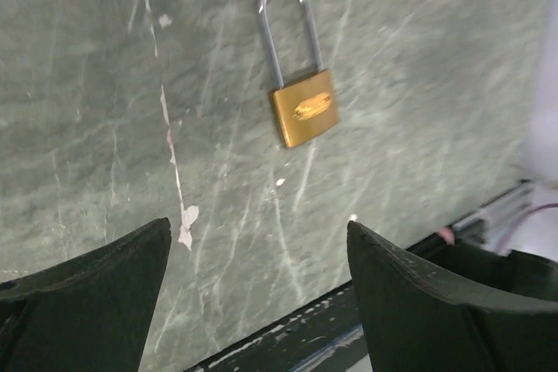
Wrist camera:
[request] To drag a selection box from the center of the steel shackle at (268, 36) to the center of the brass padlock at (304, 108) in top-origin pixel coordinates, would the y displacement be positive or negative?
(A) negative
(B) positive
[reply] B
[request] If the photo were rotated 90 degrees clockwise, which would be further right: the steel shackle at (268, 36) or the brass padlock at (304, 108)?
(A) the steel shackle
(B) the brass padlock
[reply] A
